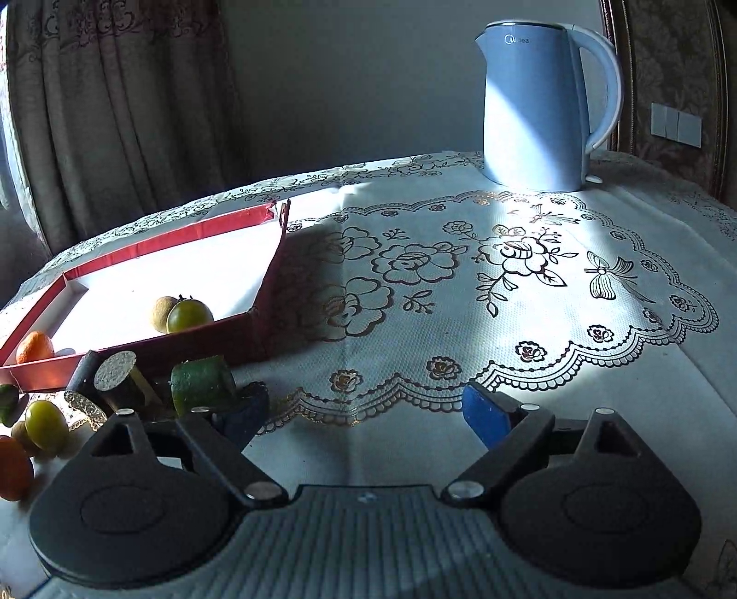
> Depth reading at the surface at (524, 460)?
6.7 centimeters
> How long would a straight line from the surface at (427, 454) to the surface at (396, 148) be?
116.6 centimeters
> Is the surface at (427, 454) or is the surface at (396, 148) the farther one from the camera?
the surface at (396, 148)
> depth of the surface at (461, 117)
103.3 centimeters
> the depth at the surface at (534, 88)?
31.4 centimeters
